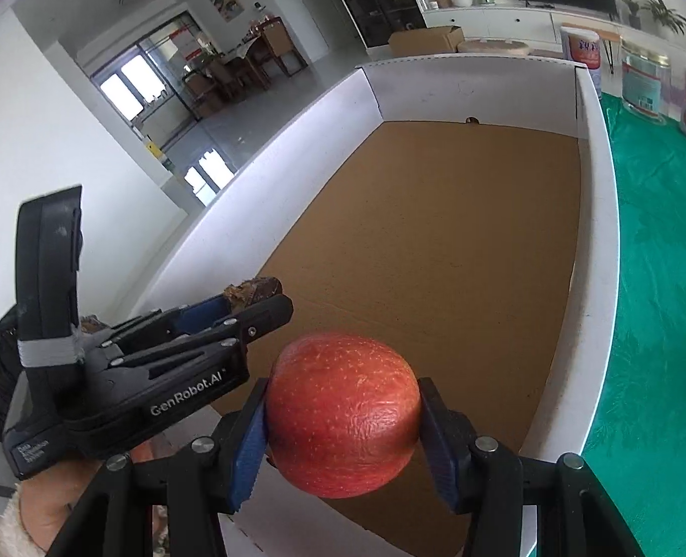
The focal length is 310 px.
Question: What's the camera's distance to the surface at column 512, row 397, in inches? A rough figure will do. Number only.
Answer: 6

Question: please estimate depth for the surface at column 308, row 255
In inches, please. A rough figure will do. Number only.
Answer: 11

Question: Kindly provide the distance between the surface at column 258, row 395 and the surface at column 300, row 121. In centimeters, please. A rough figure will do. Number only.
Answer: 30

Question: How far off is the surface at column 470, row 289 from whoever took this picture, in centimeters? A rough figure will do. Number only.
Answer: 20

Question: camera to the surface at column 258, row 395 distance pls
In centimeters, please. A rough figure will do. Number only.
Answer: 9

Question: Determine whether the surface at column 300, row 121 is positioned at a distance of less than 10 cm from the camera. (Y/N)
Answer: N

